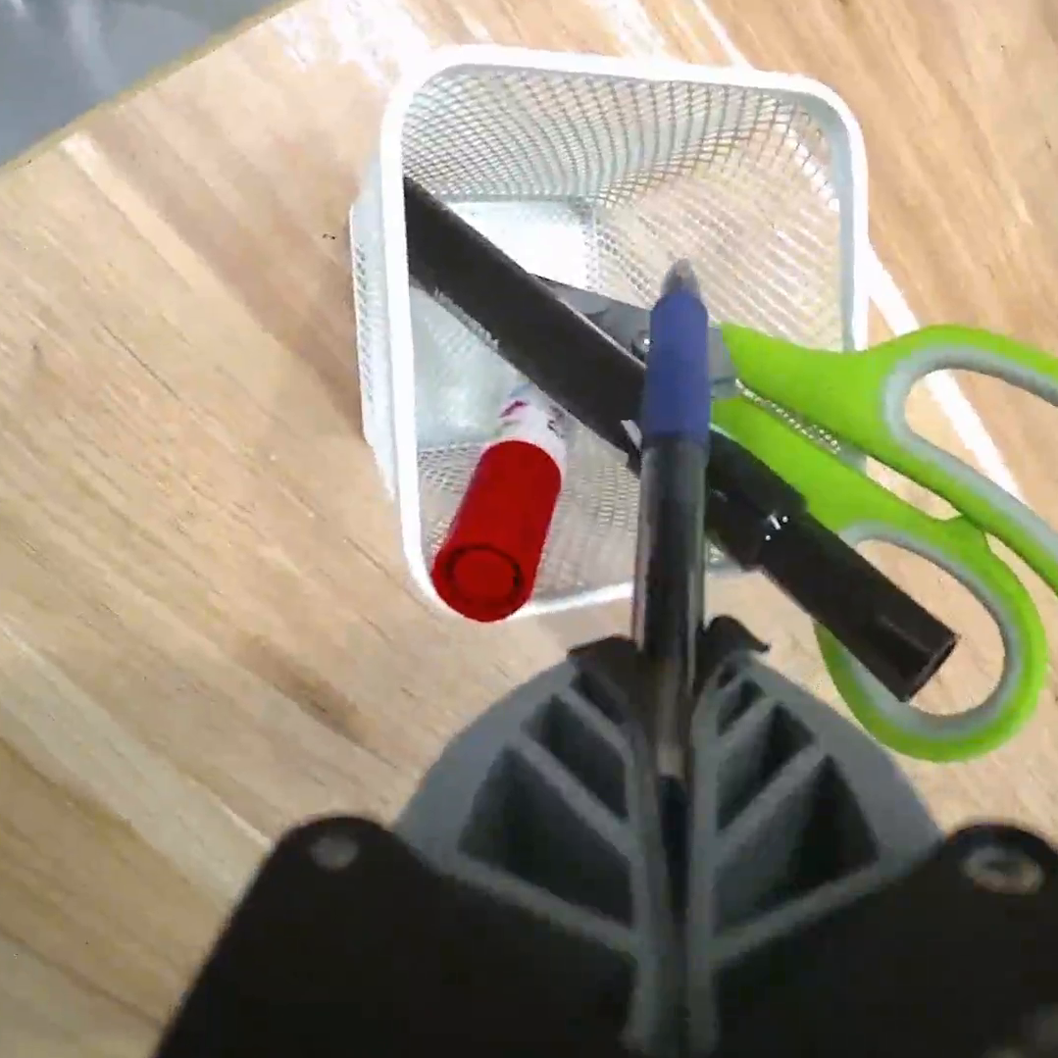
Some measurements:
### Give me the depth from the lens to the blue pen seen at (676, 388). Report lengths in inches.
~5.9 in

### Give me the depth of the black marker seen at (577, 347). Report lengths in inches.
~7.6 in

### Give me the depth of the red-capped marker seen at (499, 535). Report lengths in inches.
~6.1 in

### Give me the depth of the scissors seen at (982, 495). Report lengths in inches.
~6.8 in

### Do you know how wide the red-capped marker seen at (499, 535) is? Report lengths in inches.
~0.6 in

